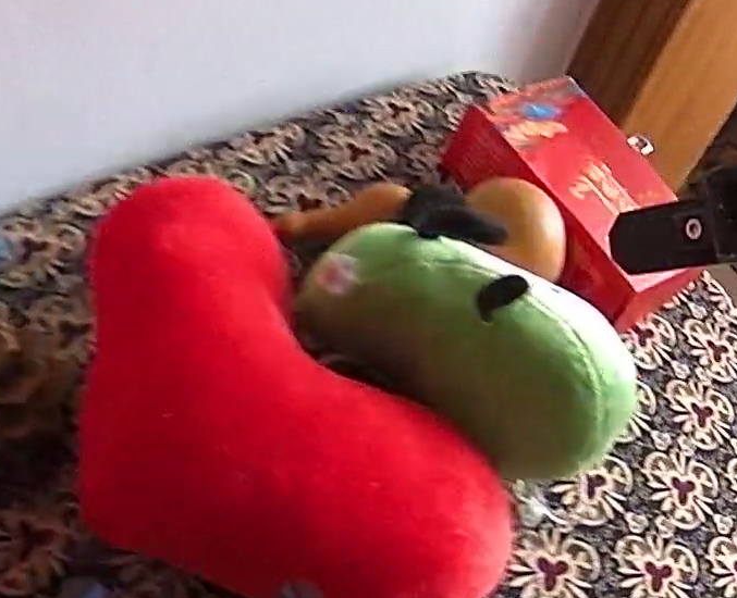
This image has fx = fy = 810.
Estimate the distance from the camera to the red heart cushion @ 261,419.
=> It's 24.2 cm away.
Does the camera see point 440,265 at a greater distance than point 536,16?
=> No
From the red heart cushion @ 261,419, how far is point 536,16?
=> They're about 44.5 cm apart.
How do point 701,35 and point 383,246 compare, which is closer to the camera?
=> It looks like point 383,246 is nearer.
What's the depth to point 91,453?
=> 24.7 cm from the camera.
how far between point 91,453 and point 440,265
=> Roughly 13.9 cm in a straight line.
Length of the straight line joining point 383,246 and point 8,373?
=> I'd say 15.7 cm.
Depth to point 453,131, please.
=> Approximately 48.7 cm.
